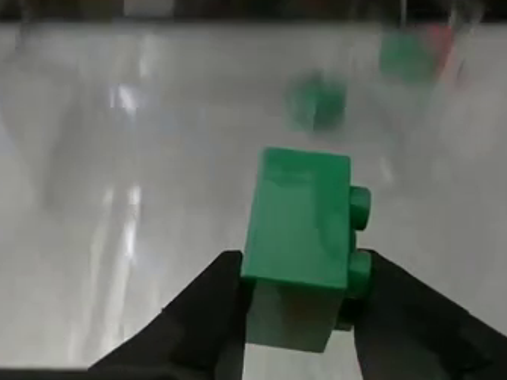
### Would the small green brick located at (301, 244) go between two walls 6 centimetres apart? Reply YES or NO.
YES

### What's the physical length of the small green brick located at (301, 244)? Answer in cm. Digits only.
4.1

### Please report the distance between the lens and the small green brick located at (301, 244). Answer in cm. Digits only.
9.0

